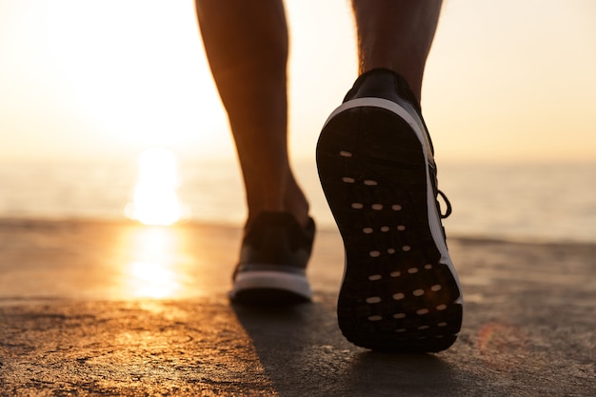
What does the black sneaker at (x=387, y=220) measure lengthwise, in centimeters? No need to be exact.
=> Around 27 cm long.
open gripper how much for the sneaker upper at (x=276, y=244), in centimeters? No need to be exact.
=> About 10 cm.
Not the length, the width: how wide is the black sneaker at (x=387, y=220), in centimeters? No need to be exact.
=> Approximately 11 cm.
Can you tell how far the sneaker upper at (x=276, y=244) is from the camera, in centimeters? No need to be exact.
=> It's roughly 120 cm from the lens.
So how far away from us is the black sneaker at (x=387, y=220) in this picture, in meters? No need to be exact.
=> 0.92 m from the camera.
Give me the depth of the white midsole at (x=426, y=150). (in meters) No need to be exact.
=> 0.91 m, roughly.
